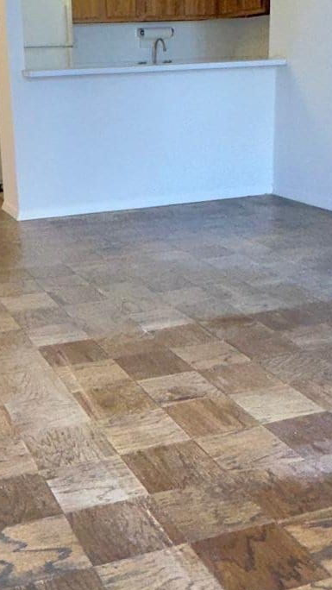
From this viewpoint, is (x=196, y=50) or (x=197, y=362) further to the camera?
(x=196, y=50)

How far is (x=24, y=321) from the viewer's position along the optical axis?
312 cm

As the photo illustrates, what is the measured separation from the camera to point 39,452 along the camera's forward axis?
82.3 inches

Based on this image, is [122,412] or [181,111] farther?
[181,111]

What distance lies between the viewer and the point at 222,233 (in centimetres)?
456

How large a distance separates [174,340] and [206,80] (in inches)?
116

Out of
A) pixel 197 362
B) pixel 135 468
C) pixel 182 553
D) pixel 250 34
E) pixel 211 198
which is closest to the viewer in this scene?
pixel 182 553

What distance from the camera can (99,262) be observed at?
3972mm

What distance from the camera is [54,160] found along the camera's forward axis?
5.04 m

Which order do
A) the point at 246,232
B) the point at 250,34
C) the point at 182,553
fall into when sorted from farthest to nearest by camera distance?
the point at 250,34, the point at 246,232, the point at 182,553

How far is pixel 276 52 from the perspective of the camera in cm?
550

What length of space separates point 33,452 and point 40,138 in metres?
3.24

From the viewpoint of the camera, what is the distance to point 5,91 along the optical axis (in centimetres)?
487

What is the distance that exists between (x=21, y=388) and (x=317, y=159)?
332 centimetres

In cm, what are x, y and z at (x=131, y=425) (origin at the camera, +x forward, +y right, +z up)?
(224, -10, -38)

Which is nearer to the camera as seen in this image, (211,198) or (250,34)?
(211,198)

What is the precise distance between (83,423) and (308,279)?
1.71 m

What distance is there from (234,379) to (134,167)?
301 cm

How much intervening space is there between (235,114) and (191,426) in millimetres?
3674

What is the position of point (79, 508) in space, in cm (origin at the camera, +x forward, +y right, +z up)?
(183, -21, -51)

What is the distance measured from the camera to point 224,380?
2538mm

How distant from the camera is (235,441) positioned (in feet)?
7.06

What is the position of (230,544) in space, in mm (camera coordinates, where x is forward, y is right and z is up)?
(1703, 140, -548)
